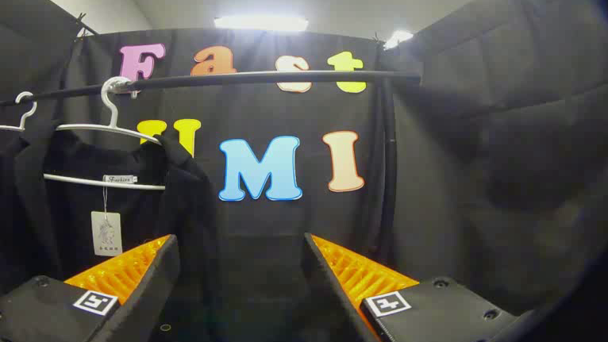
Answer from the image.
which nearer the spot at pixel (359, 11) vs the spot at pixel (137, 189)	The spot at pixel (137, 189)
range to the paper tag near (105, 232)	31.0 centimeters
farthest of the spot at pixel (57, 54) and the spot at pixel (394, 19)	The spot at pixel (394, 19)
